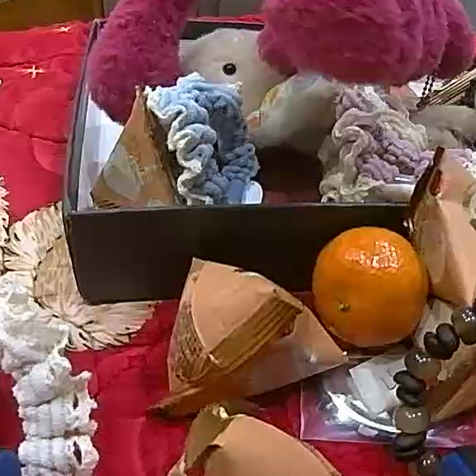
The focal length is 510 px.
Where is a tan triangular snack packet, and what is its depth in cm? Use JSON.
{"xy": [244, 339], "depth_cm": 12.1}
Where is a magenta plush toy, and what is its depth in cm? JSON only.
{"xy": [359, 7], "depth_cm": 10.4}
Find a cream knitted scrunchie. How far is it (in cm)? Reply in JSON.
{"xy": [11, 336], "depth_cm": 11.3}
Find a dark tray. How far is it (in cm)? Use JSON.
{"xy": [129, 253], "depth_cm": 16.0}
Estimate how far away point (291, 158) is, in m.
0.238
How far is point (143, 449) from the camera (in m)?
0.137
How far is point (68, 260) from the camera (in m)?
0.186
